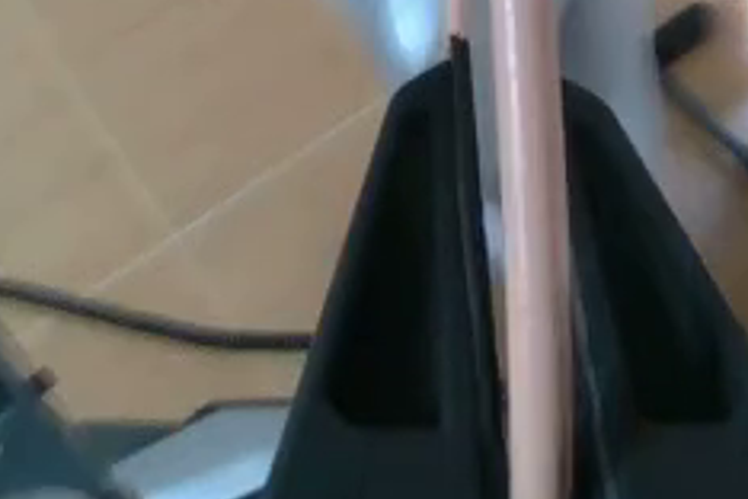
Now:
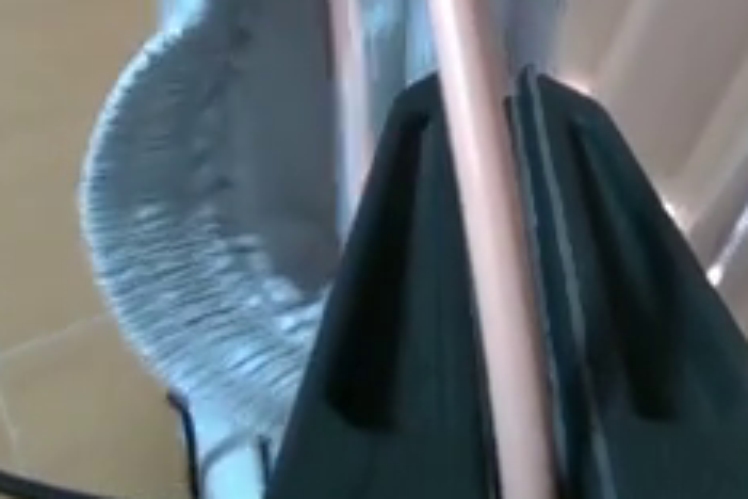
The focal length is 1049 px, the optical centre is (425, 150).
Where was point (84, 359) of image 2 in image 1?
[260, 217]
